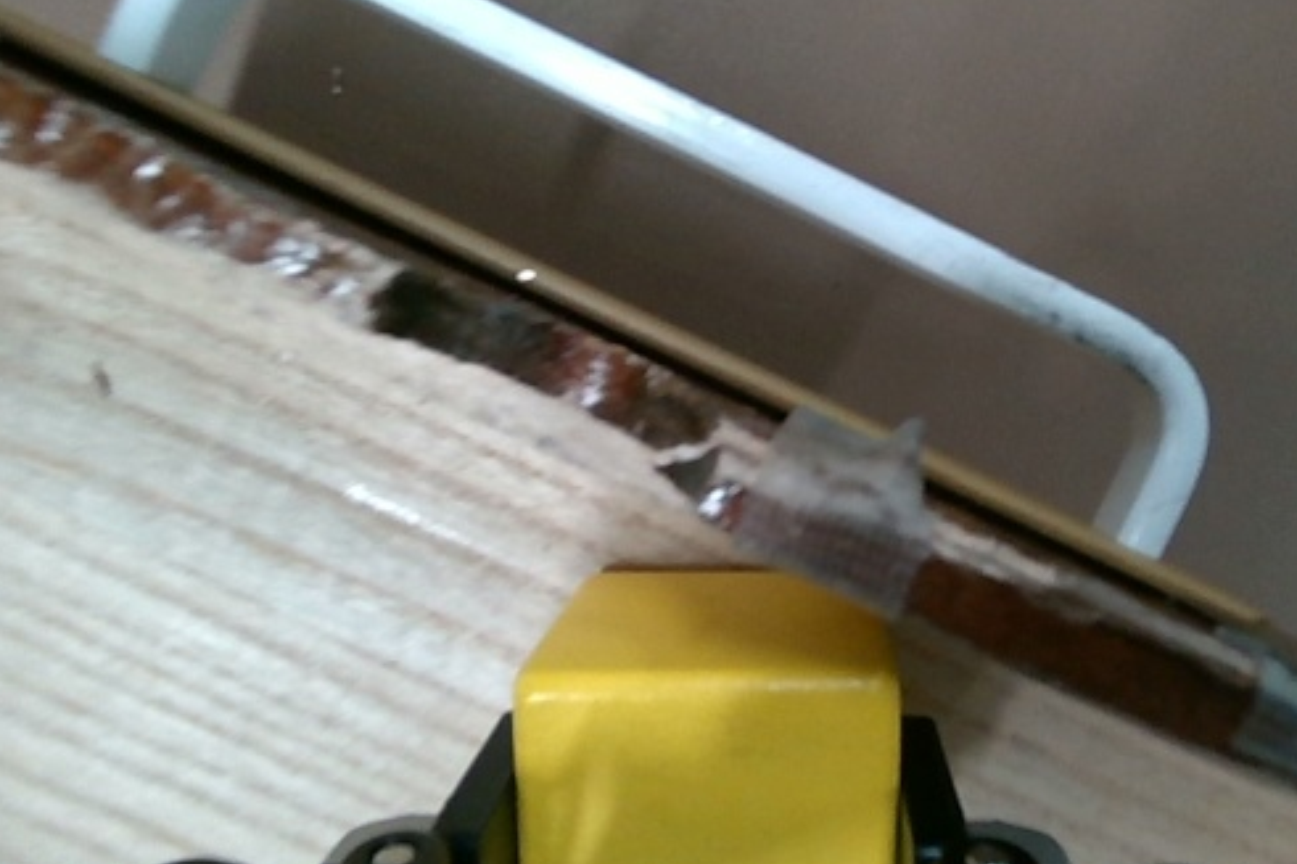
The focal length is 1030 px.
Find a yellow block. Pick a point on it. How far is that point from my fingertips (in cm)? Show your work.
Where the fingertips would meet: at (723, 772), depth: about 16.4 cm
Yellow block: at (706, 714), depth: about 13.3 cm
Forward = object depth - fingertip depth = 13.3 - 16.4 = -3.1 cm
Right of the fingertips: about 0.0 cm
Down from the fingertips: about -1.9 cm
Distance = sqrt(forward^2 + right^2 + down^2) = sqrt((-3.1)^2 + 0.0^2 + (-1.9)^2) = 3.6 cm
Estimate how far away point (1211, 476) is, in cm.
29.0
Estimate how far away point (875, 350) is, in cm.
28.7
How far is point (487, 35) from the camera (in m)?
0.143
